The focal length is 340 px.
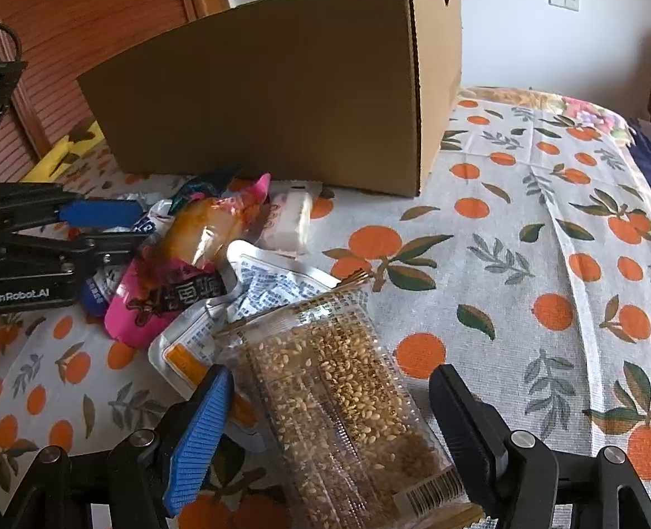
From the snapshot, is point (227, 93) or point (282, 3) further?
point (227, 93)

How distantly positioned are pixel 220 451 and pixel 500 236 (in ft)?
0.542

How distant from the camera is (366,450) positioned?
0.087 meters

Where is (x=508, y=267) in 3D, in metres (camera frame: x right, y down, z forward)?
(0.088, 0.001, 0.149)

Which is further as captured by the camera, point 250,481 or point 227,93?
point 227,93

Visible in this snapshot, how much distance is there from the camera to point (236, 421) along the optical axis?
0.111 m

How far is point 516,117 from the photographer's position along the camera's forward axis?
0.860 ft

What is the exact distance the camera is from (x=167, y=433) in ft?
0.237

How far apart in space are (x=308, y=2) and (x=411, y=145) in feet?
0.298

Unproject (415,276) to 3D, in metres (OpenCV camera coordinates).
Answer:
(0.042, 0.005, 0.155)

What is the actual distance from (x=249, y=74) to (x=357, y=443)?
18.7 cm

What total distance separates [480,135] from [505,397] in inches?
8.44

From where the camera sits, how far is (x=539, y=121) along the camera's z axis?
25.5 centimetres

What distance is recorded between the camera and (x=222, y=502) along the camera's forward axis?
3.78 inches

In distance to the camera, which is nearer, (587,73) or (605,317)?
(605,317)

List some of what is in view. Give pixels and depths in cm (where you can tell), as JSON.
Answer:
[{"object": "small white packet", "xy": [289, 219], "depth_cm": 17.7}, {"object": "clear sesame bar packet", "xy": [339, 414]}, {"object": "white silver pouch", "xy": [250, 297], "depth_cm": 13.8}]

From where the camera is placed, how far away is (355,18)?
0.418 ft

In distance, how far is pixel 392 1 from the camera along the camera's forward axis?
11.5 centimetres
